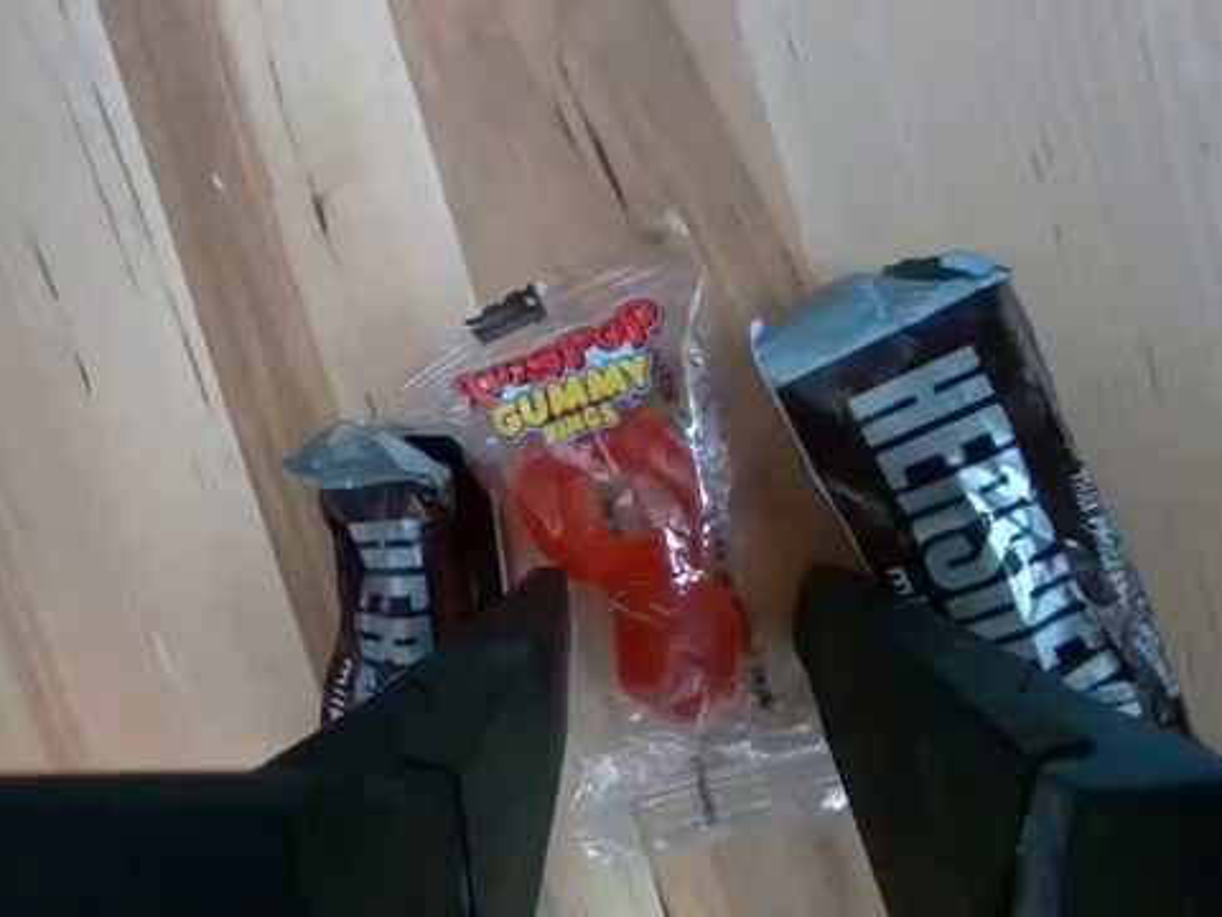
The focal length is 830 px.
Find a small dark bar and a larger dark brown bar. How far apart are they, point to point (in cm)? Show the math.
Small dark bar: at (400, 574), depth ≈ 9.9 cm
Larger dark brown bar: at (991, 485), depth ≈ 8.2 cm
Difference in the image plane ≈ 6.4 cm
Depth difference = 9.9 - 8.2 = 1.7 cm
Straight-line distance = √(difference in the image plane² + depth difference²) = √(6.4² + 1.7²) = 6.6 cm
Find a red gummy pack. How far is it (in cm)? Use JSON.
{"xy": [622, 551], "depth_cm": 9.8}
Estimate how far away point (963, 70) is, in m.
0.088
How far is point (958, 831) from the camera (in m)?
0.069
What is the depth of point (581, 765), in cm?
11.0
